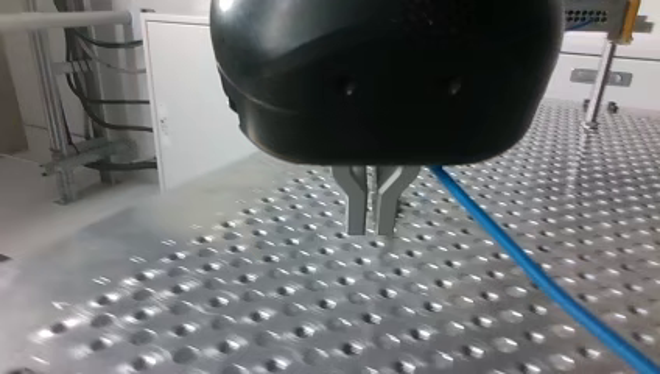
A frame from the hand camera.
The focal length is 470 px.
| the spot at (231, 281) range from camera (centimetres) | 21.0 |
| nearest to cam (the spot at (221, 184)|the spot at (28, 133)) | spot at (221, 184) |
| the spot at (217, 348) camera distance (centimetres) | 17.1 |
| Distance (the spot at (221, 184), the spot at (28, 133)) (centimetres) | 251.7 |
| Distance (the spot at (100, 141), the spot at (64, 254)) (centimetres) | 192.5 |
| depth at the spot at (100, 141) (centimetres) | 193.8 |
